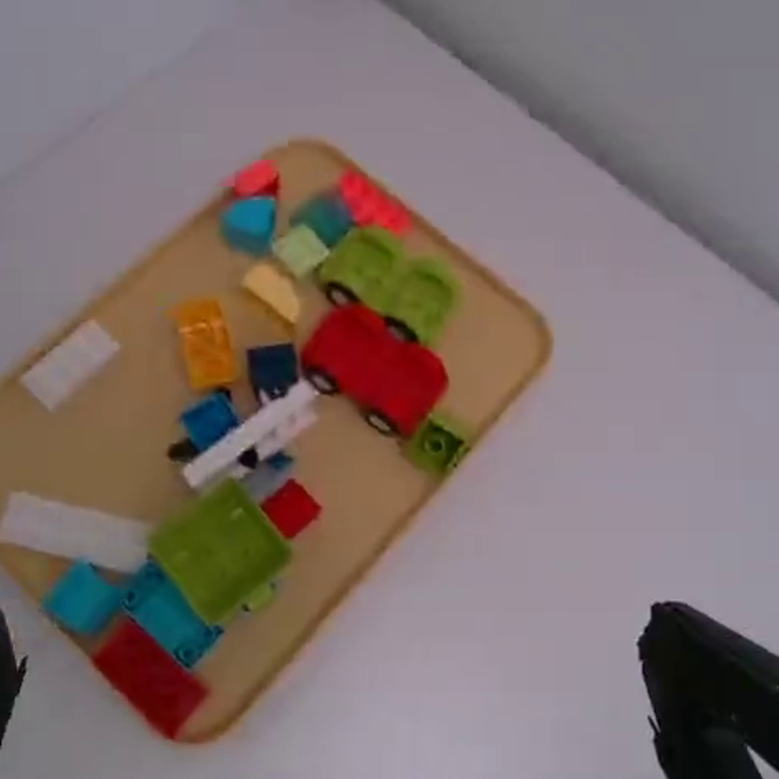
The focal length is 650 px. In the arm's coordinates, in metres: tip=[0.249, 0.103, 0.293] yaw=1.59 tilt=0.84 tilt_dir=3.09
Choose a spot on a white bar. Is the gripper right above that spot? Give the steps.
White bar: at (252, 433)
Going straight down, the gripper lands at: (289, 660)
Offset right in the picture ≈ -0.026 m
Offset up in the picture ≈ 0.131 m
Picture right, in the arm's axes = (cos(yaw), sin(yaw)) = (cos(1.59), sin(1.59)) = (-0.019, 1.000)
Picture up, in the arm's axes = (-sin(yaw), cos(yaw)) = (-1.000, -0.019)
Move = offset right × picture right + offset up × picture up = -0.026 × (-0.019, 1.000) + 0.131 × (-1.000, -0.019) = (-0.131, -0.028) m
Target = tip + move = (0.249, 0.103) + (-0.131, -0.028) = (0.118, 0.075) m
Length of the move = √((-0.131)² + (-0.028)²) = 0.134 m
Lined up (within 0.02 m)? 0.134 ≥ 0.02, so no
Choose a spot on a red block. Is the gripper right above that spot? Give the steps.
Red block: at (150, 674)
Going straight down, the gripper lands at: (289, 660)
Offset right in the picture ≈ -0.080 m
Offset up in the picture ≈ -0.007 m
Picture right, in the arm's axes = (cos(yaw), sin(yaw)) = (cos(1.59), sin(1.59)) = (-0.019, 1.000)
Picture up, in the arm's axes = (-sin(yaw), cos(yaw)) = (-1.000, -0.019)
Move = offset right × picture right + offset up × picture up = -0.080 × (-0.019, 1.000) + (-0.007) × (-1.000, -0.019) = (0.009, -0.080) m
Target = tip + move = (0.249, 0.103) + (0.009, -0.080) = (0.258, 0.023) m
Length of the move = √(0.009² + (-0.080)²) = 0.081 m
Lined up (within 0.02 m)? 0.081 ≥ 0.02, so no
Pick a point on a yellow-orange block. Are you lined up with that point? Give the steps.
Yellow-orange block: at (207, 345)
Going straight down, the gripper lands at: (289, 660)
Offset right in the picture ≈ -0.059 m
Offset up in the picture ≈ 0.198 m
Picture right, in the arm's axes = (cos(yaw), sin(yaw)) = (cos(1.59), sin(1.59)) = (-0.019, 1.000)
Picture up, in the arm's axes = (-sin(yaw), cos(yaw)) = (-1.000, -0.019)
Move = offset right × picture right + offset up × picture up = -0.059 × (-0.019, 1.000) + 0.198 × (-1.000, -0.019) = (-0.197, -0.063) m
Target = tip + move = (0.249, 0.103) + (-0.197, -0.063) = (0.052, 0.040) m
Length of the move = √((-0.197)² + (-0.063)²) = 0.207 m
Lined up (within 0.02 m)? 0.207 ≥ 0.02, so no
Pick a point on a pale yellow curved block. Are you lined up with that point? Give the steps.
Pale yellow curved block: at (273, 292)
Going straight down, the gripper lands at: (289, 660)
Offset right in the picture ≈ -0.015 m
Offset up in the picture ≈ 0.235 m
Picture right, in the arm's axes = (cos(yaw), sin(yaw)) = (cos(1.59), sin(1.59)) = (-0.019, 1.000)
Picture up, in the arm's axes = (-sin(yaw), cos(yaw)) = (-1.000, -0.019)
Move = offset right × picture right + offset up × picture up = -0.015 × (-0.019, 1.000) + 0.235 × (-1.000, -0.019) = (-0.235, -0.019) m
Target = tip + move = (0.249, 0.103) + (-0.235, -0.019) = (0.014, 0.084) m
Length of the move = √((-0.235)² + (-0.019)²) = 0.236 m
Lined up (within 0.02 m)? 0.236 ≥ 0.02, so no
